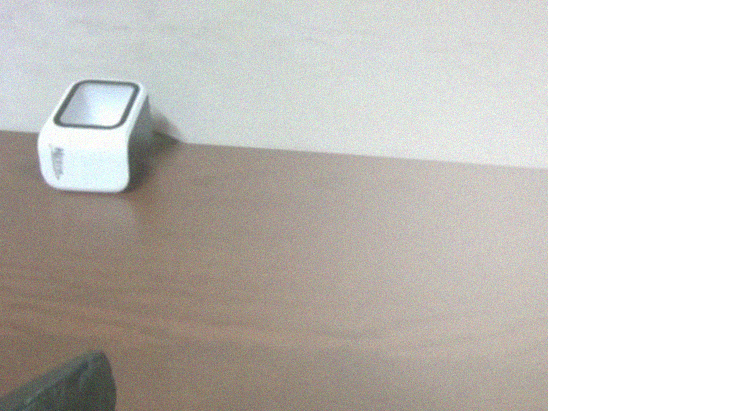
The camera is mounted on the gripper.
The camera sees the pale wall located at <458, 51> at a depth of 20 in.
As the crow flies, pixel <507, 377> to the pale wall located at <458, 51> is 15 in.
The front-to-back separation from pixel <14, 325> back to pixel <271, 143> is 10 in.
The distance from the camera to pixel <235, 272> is 15 in.
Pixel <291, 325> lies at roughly 13 in from the camera.
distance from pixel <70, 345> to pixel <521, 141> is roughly 21 in
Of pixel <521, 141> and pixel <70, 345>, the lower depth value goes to pixel <70, 345>.
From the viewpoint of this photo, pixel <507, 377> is 11 in away.
